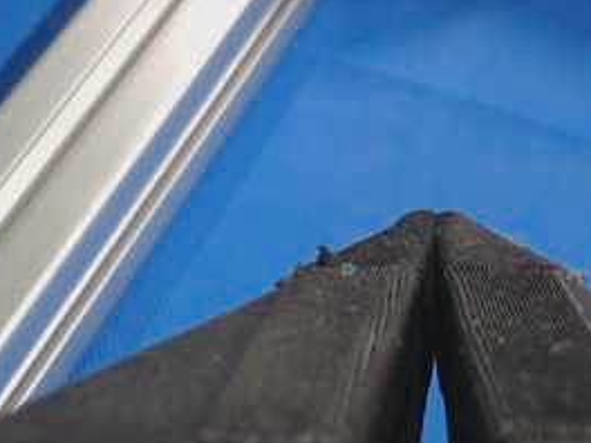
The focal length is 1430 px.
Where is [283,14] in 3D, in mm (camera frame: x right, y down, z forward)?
(-3, -49, 335)

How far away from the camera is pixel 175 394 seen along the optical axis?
0.087 meters

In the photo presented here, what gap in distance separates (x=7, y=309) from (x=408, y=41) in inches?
4.93

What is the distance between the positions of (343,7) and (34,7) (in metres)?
0.074

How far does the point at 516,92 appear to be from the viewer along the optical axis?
12.80 inches

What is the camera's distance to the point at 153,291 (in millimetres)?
289

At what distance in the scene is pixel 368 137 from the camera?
316 mm

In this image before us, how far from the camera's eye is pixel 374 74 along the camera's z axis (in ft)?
1.081

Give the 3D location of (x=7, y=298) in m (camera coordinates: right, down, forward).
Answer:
(-0.051, 0.014, 0.260)

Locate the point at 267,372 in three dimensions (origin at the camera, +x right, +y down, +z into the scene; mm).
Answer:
(-2, 10, 90)

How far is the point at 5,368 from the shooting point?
0.842 feet

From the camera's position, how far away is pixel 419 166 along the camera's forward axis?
310mm

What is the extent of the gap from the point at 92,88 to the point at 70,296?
0.051m

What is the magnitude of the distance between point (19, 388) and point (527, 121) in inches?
5.03

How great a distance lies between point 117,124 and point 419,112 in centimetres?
7.1

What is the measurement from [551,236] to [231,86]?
0.079 m

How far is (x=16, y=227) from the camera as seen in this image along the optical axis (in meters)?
0.275

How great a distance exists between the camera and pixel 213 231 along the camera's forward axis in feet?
0.979
